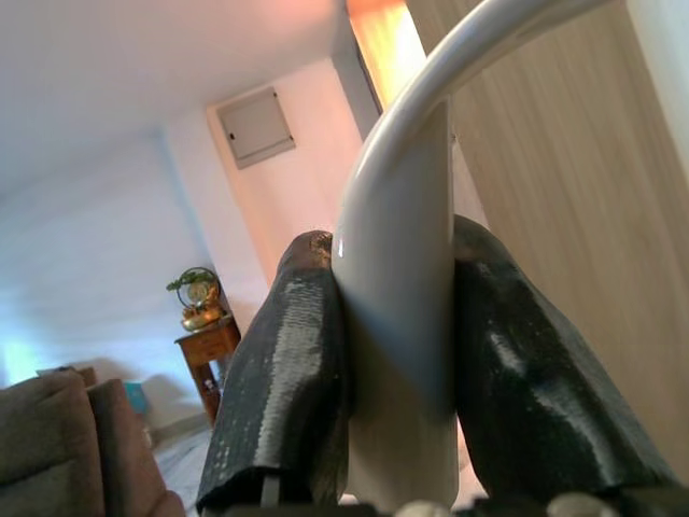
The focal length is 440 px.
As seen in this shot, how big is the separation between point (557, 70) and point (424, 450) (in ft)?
3.485

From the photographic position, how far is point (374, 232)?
6.6 cm

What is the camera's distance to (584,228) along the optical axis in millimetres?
950

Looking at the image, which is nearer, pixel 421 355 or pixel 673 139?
pixel 421 355

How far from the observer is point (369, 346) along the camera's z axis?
7.0 centimetres

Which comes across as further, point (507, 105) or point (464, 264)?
point (507, 105)

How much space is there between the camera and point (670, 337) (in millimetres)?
941

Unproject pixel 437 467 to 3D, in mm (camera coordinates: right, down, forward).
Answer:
(16, 39, 77)

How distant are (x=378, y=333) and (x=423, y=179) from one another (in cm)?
2.5

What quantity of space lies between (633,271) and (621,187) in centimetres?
18.4

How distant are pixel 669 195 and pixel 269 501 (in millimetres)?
1114

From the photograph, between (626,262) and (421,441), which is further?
(626,262)

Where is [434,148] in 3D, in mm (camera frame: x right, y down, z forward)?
(13, -15, 63)

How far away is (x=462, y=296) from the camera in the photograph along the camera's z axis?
0.070 metres

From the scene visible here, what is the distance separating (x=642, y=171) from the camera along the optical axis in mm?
933

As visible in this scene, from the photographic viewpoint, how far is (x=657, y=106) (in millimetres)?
920

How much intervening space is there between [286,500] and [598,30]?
113.5 centimetres

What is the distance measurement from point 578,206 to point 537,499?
3.257ft

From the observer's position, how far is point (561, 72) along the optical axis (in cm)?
94.1

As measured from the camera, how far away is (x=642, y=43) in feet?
2.989

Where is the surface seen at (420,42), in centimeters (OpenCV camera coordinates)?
(17.0, -47.2, 98.9)
